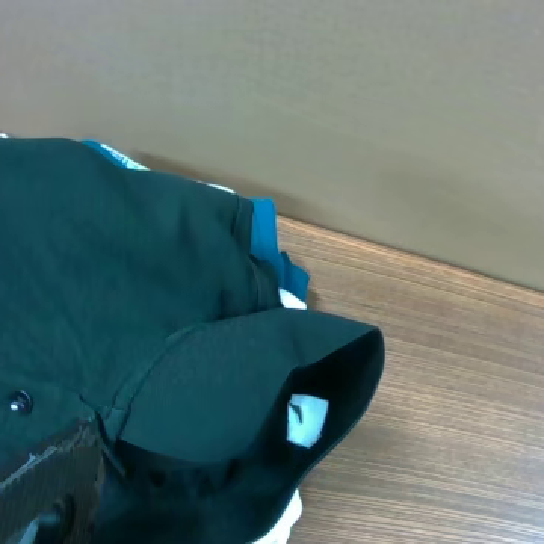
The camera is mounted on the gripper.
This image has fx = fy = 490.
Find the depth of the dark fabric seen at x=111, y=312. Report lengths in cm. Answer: 22.9 centimetres
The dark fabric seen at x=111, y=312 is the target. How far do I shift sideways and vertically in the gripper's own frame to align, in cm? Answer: Left by 10.8 centimetres, then down by 4.5 centimetres
